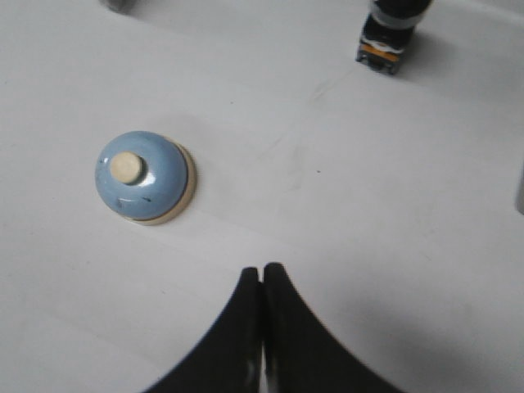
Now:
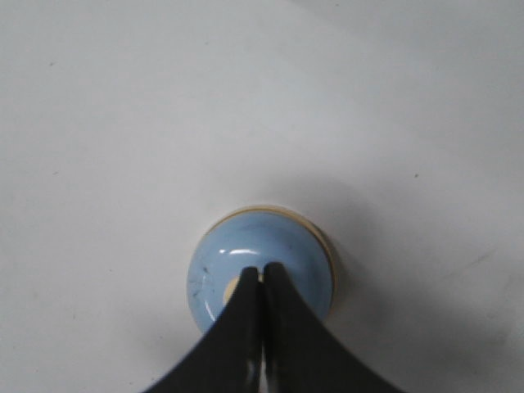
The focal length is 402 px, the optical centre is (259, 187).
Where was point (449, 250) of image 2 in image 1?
[261, 143]
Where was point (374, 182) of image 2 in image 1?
[212, 112]
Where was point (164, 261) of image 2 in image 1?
[89, 184]
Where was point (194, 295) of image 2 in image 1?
[97, 177]
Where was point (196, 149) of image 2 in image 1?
[102, 113]
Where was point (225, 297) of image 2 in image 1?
[112, 166]
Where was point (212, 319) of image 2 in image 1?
[109, 187]
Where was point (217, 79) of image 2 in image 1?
[110, 71]
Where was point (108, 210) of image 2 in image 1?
[50, 159]
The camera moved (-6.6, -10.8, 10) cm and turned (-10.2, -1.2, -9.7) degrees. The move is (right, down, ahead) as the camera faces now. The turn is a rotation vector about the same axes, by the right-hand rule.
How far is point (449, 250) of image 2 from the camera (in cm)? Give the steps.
In image 1: (261, 143)
Lens distortion: small
Without the rotation = (261, 143) rotated by (10.2, 1.2, 9.7) degrees = (283, 70)
Parallax in y = 70 - 250 = -180 px
Pixels from centre = 70 - 187 = -117 px
Depth = (focal length · move down - pixels from centre · move ahead) / parallax = (402 · (-10.8) - (-117) · 10) / (-180) = (-4341.6 - (-1170)) / (-180) = -3171.6 / (-180) = 17.6 cm
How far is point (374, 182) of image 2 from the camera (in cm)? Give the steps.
In image 1: (212, 112)
Lens distortion: small
Without the rotation = (212, 112) rotated by (10.2, 1.2, 9.7) degrees = (238, 28)
Parallax in y = 28 - 182 = -154 px
Pixels from centre = 28 - 187 = -159 px
Depth = (focal length · move down - pixels from centre · move ahead) / parallax = (402 · (-10.8) - (-159) · 10) / (-154) = (-4341.6 - (-1590)) / (-154) = -2751.6 / (-154) = 17.9 cm
